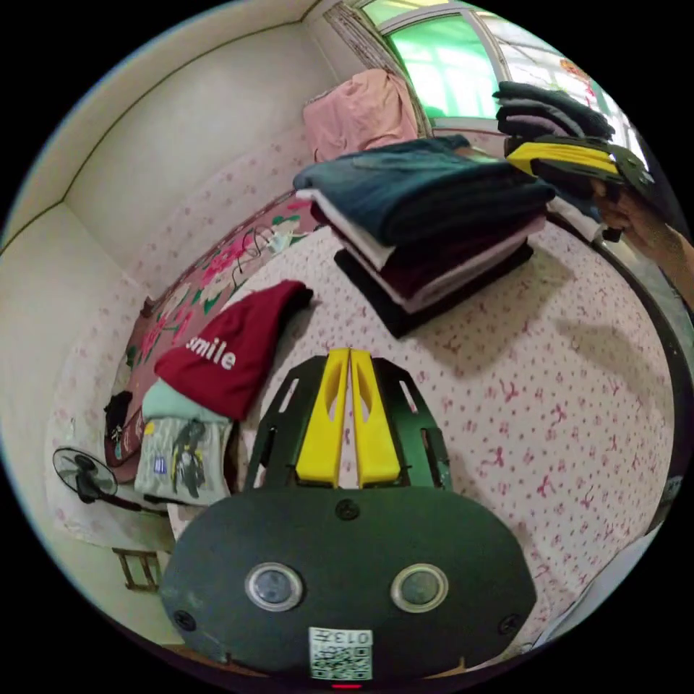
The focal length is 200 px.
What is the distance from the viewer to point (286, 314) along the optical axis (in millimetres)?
338

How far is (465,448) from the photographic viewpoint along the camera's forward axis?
0.17 meters

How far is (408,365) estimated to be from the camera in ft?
0.75

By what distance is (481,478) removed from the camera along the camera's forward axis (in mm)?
147

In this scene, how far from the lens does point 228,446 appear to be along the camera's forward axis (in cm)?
25.7

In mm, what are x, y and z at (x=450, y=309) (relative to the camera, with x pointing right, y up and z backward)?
(132, 57, -242)

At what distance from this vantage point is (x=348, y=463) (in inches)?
7.79

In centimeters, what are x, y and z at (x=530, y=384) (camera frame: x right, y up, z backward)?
(19.7, -3.5, -16.7)

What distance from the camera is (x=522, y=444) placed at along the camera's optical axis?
146 millimetres

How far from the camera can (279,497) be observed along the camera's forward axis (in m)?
0.05

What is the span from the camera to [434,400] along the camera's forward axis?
200 mm

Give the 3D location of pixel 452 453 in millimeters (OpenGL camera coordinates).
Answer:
(101, -98, -169)
